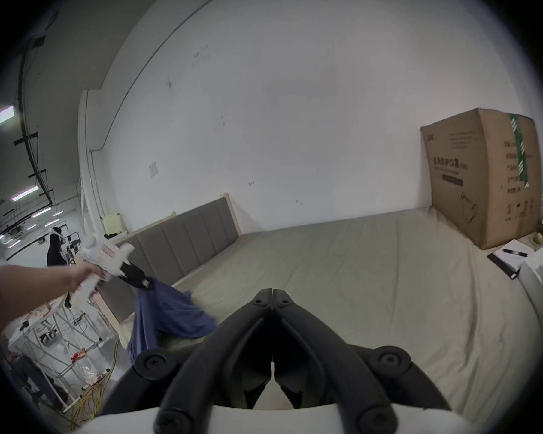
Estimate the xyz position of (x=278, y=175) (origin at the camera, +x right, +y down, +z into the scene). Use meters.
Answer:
(0.050, -0.295, 1.197)

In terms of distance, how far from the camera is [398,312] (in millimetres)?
307

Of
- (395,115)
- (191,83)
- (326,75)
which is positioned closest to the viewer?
(395,115)

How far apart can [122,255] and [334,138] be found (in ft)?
3.841

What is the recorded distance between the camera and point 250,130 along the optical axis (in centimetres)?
116.5

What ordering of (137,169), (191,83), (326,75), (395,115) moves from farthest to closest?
(137,169), (191,83), (326,75), (395,115)

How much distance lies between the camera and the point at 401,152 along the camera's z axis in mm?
804

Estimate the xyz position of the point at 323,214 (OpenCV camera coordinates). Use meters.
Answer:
(0.357, -0.016, 1.151)

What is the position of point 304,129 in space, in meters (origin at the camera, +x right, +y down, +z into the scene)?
(0.213, -0.572, 1.016)

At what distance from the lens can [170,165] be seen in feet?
5.374

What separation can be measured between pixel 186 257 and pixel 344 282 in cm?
89.8

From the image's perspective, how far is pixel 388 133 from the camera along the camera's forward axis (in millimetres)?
802

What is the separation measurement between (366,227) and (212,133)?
4.481 ft

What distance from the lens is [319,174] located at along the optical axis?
1078 millimetres

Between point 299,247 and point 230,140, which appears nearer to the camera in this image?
point 299,247

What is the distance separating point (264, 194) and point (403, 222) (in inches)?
37.73

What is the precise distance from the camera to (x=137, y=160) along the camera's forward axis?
6.303ft

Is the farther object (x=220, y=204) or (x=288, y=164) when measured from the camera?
(x=220, y=204)

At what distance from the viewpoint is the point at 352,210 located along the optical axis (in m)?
1.055

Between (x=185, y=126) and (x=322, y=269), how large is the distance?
168.9 centimetres

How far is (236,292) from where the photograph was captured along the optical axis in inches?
25.03

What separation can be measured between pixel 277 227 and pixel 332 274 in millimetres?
804
